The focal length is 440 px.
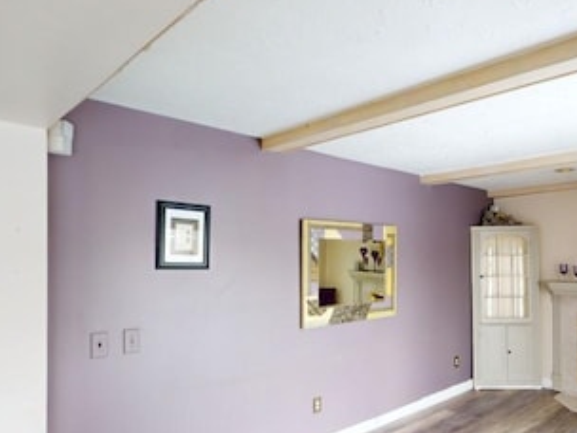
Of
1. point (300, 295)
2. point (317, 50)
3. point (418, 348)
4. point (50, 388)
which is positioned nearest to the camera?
point (317, 50)

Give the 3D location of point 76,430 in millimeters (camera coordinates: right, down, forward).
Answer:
(-1055, 1112, 2377)

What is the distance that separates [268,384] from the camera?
3066mm

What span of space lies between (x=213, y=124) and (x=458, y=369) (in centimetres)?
359

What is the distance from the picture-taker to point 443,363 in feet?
14.3

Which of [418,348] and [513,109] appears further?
[418,348]

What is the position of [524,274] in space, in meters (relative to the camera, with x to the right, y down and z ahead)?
(2.71, 0.67, 4.66)

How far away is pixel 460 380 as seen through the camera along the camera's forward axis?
4.53 metres

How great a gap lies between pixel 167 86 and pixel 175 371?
1587mm

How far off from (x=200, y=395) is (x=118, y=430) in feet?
1.56

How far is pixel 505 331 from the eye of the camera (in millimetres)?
4590

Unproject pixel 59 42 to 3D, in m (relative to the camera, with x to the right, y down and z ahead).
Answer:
(-0.60, -0.46, 1.39)

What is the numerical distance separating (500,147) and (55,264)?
2944 mm

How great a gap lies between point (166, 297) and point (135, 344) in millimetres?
307

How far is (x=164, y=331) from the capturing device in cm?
269

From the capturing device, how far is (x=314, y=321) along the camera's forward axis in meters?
3.36

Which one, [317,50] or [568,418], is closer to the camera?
[317,50]

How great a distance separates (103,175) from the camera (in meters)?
2.59

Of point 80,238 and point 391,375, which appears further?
point 391,375

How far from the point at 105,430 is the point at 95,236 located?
1.03 m

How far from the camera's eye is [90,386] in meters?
2.44

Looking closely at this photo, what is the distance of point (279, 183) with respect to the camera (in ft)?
10.8

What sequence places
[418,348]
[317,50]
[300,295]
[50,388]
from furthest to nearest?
[418,348] > [300,295] > [50,388] > [317,50]
